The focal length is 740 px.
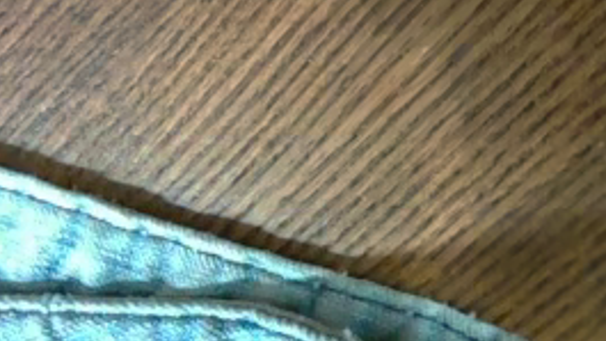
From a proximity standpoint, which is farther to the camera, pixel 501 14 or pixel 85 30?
pixel 85 30

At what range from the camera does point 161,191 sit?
0.379 ft

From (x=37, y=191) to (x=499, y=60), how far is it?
0.231ft

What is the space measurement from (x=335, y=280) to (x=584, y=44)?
0.047 meters

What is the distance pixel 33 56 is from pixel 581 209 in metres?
0.081

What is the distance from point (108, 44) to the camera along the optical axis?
4.51 inches

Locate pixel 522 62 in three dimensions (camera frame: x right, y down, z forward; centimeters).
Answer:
(2.9, -1.4, 9.5)

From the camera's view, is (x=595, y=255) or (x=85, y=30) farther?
(x=85, y=30)

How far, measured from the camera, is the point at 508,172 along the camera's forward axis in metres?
0.098

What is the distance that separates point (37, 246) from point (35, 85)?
0.078 feet

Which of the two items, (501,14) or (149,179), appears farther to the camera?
(149,179)

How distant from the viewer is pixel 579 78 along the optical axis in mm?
93

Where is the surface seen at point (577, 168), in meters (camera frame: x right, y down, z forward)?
(0.036, -0.001, 0.095)

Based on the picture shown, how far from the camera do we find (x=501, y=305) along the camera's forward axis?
0.330ft

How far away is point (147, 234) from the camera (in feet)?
0.380

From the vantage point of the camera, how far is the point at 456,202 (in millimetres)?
101

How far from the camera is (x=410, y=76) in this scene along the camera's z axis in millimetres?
101

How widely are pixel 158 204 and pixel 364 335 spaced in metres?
0.036

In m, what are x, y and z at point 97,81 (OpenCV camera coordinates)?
(-0.028, -0.012, 0.116)

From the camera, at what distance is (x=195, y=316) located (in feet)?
0.372
